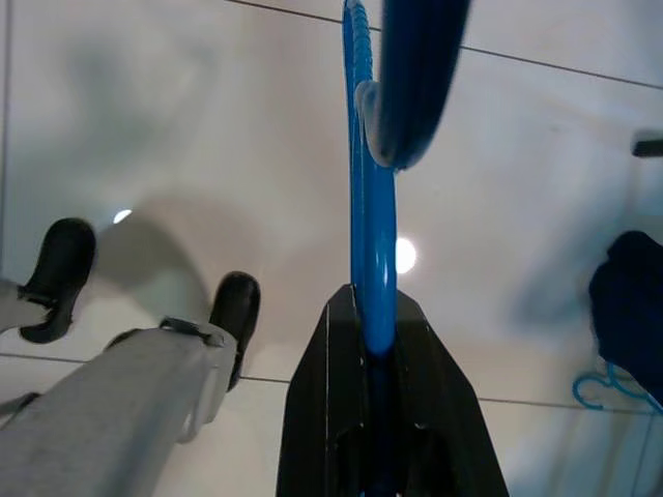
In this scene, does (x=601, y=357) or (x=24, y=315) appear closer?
(x=24, y=315)

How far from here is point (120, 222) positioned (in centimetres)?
63.6

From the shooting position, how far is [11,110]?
0.61 meters

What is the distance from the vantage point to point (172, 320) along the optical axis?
1.178 ft

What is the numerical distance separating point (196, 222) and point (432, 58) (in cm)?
62.5

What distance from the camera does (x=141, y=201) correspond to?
636 millimetres

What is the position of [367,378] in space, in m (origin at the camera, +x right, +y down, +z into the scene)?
(0.006, 0.022, 0.070)

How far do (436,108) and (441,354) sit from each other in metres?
0.04

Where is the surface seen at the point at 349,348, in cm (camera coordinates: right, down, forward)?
(0.3, 1.8, 7.4)

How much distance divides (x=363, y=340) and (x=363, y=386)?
0.035 ft

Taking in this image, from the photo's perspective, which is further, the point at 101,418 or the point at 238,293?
the point at 238,293

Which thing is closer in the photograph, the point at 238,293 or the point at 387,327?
the point at 387,327

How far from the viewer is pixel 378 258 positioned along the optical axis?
75 millimetres

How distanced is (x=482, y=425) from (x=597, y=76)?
0.82 m

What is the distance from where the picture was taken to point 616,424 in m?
0.77

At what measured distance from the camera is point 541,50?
0.67 m

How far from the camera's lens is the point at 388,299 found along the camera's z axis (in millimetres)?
75
